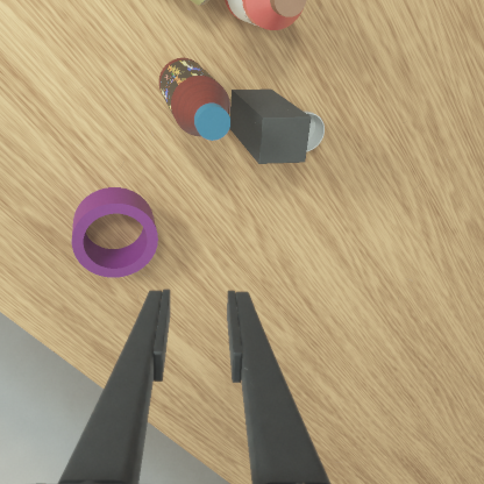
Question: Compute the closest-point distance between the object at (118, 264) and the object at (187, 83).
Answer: 12.1 cm.

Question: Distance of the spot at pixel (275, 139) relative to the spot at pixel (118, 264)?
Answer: 26.1 cm.

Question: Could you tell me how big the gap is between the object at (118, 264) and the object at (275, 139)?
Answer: 14.0 cm.

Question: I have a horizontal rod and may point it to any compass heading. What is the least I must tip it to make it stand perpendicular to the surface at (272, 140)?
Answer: 90°.

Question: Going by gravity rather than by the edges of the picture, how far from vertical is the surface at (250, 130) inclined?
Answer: 0°.

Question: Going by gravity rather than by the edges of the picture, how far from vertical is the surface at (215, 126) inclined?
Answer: 90°.

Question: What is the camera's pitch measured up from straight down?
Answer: 34°.

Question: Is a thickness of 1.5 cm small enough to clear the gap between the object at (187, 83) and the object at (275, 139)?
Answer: Yes.

